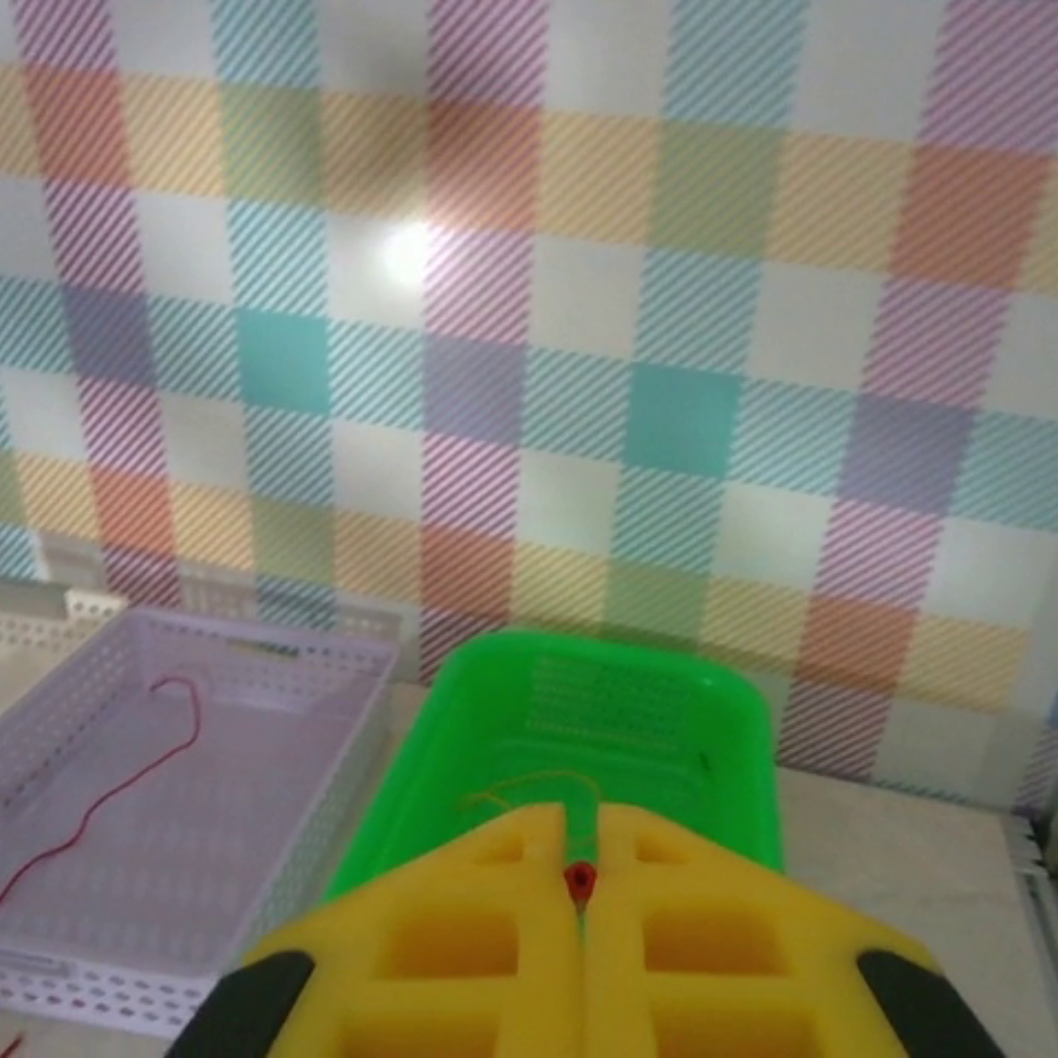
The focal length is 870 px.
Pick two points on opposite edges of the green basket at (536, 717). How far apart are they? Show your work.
Physical span ≈ 27.8 cm
Opposite edges: (394, 766), (770, 741)
Span in pixels = √((770 − 394)² + (766 − 741)²) = 377 px
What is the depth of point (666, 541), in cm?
74.5
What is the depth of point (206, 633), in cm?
76.9
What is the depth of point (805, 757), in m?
0.80
